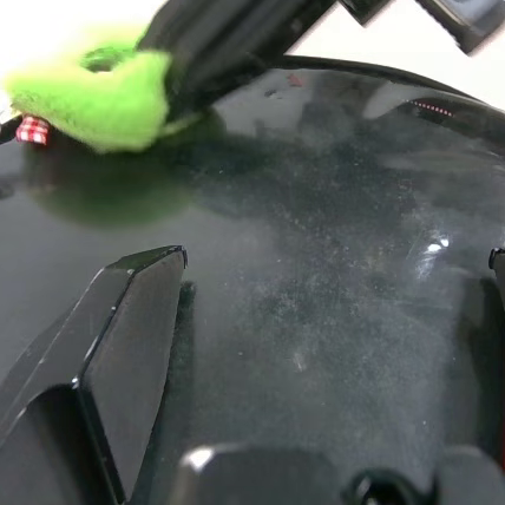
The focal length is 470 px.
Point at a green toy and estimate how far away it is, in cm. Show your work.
Location: (98, 92)
Opposite edges: (49, 123), (170, 63)
Apparent span = √((170 − 49)² + (123 − 63)²) = 135 px
Actual span ≈ 3.8 cm
Distance = focal length × actual span / apparent span = 470 × 3.8 / 135 = 13.2 cm
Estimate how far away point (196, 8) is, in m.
0.131
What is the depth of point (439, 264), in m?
0.116
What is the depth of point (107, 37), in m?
0.153
